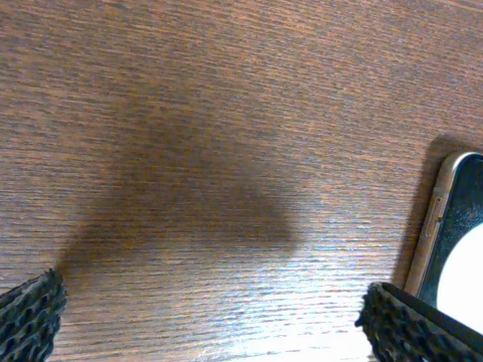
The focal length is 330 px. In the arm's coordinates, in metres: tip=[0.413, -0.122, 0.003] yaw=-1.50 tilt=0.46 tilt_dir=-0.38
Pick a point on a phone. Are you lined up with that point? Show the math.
Phone: at (475, 270)
Spot straight below the gripper: (208, 280)
Error right in the picture ≈ 0.109 m
Error up in the picture ≈ -0.003 m
Picture right, in the arm's axes = (cos(yaw), sin(yaw)) = (cos(-1.50), sin(-1.50)) = (0.071, -0.997)
Picture up, in the arm's axes = (-sin(yaw), cos(yaw)) = (0.997, 0.071)
Move = error right · picture right + error up · picture up = 0.109 · (0.071, -0.997) + (-0.003) · (0.997, 0.071) = (0.005, -0.109) m
Goal = tip + move = (0.413, -0.122) + (0.005, -0.109) = (0.418, -0.231) m
Length of the move = √(0.005² + (-0.109)²) = 0.109 m
Lined up (within 0.02 m)? 0.109 ≥ 0.02, so no
